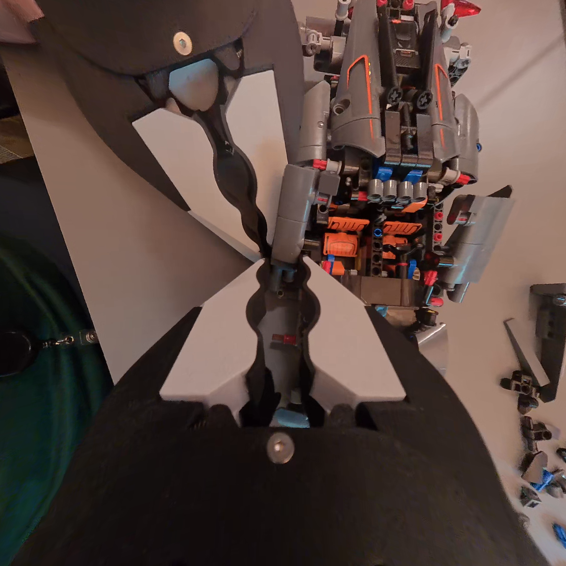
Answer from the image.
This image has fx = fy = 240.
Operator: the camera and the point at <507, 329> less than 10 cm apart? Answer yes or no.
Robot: no
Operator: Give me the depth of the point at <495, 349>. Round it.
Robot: approx. 18 cm
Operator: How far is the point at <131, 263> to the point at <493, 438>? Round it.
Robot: approx. 30 cm
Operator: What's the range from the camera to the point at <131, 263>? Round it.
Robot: approx. 17 cm
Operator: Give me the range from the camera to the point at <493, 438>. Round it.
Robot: approx. 18 cm
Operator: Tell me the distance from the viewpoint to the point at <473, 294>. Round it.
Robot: approx. 18 cm
